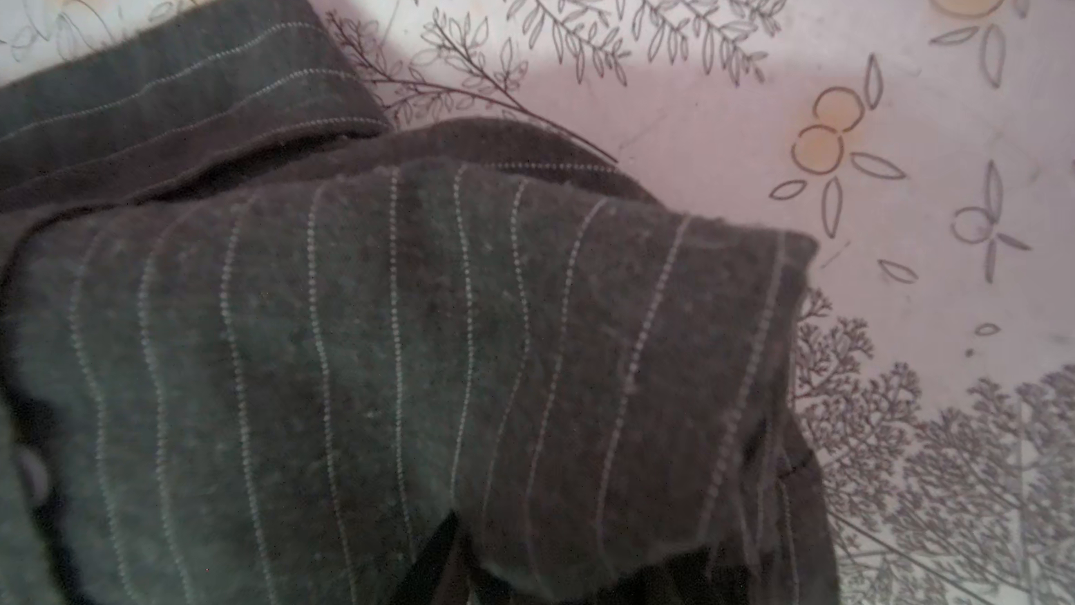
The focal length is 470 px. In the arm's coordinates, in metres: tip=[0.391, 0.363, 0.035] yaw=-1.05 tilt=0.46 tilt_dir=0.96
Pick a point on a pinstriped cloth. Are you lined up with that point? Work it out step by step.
Pinstriped cloth: at (366, 345)
Going straight down, the gripper lands at: (565, 501)
Gap right in the image ≈ -0.030 m
Gap up in the image ≈ 0.040 m
Image right, in the arm's axes = (cos(yaw), sin(yaw)) = (cos(-1.05), sin(-1.05)) = (0.498, -0.867)
Image up, in the arm's axes = (-sin(yaw), cos(yaw)) = (0.867, 0.498)
Move = gap right × image right + gap up × image up = -0.030 × (0.498, -0.867) + 0.040 × (0.867, 0.498) = (0.020, 0.046) m
New position = tip + move = (0.391, 0.363) + (0.020, 0.046) = (0.411, 0.409) m
Length of the move = √(0.020² + 0.046²) = 0.050 m
Lined up (within 0.02 m)? 0.050 ≥ 0.02, so no
